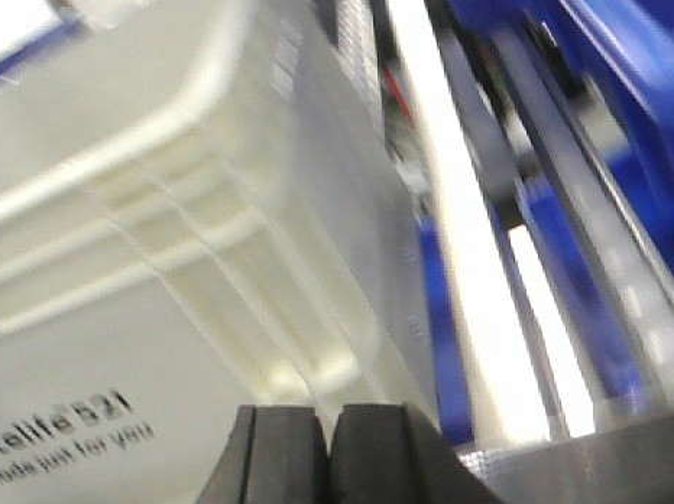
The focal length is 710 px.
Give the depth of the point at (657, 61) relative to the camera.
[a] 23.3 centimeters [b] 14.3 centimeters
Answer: [a] 23.3 centimeters
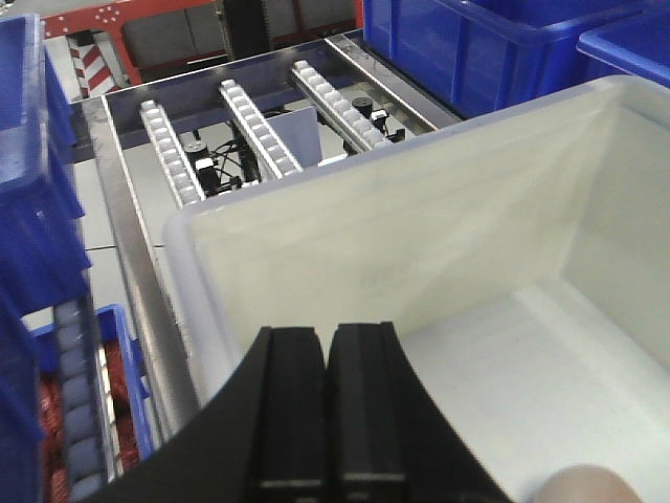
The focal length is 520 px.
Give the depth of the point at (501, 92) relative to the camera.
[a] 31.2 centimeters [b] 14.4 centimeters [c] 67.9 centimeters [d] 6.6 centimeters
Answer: [c] 67.9 centimeters
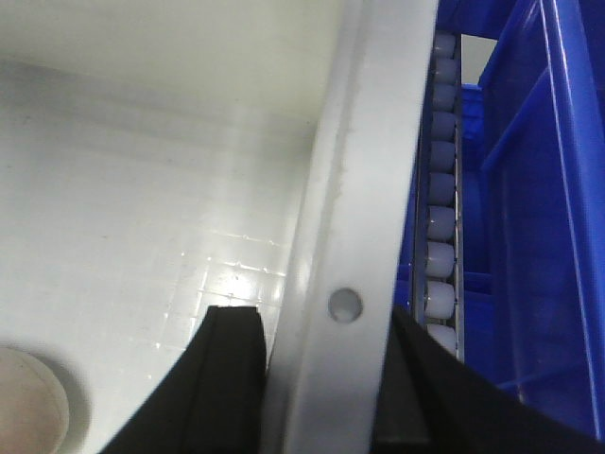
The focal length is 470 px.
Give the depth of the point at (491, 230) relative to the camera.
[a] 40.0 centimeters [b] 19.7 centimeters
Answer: [a] 40.0 centimeters
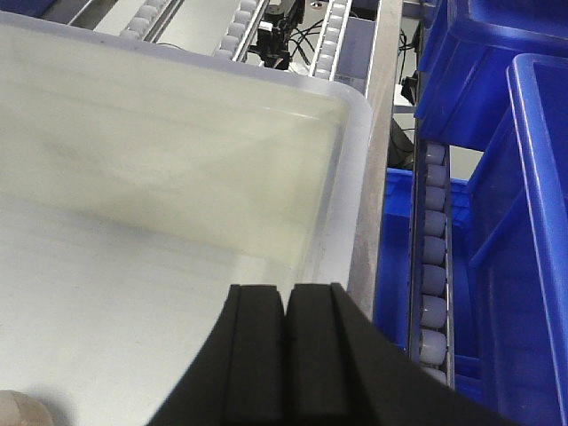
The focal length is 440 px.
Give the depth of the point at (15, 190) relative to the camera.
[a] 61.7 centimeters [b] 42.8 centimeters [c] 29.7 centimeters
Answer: [b] 42.8 centimeters
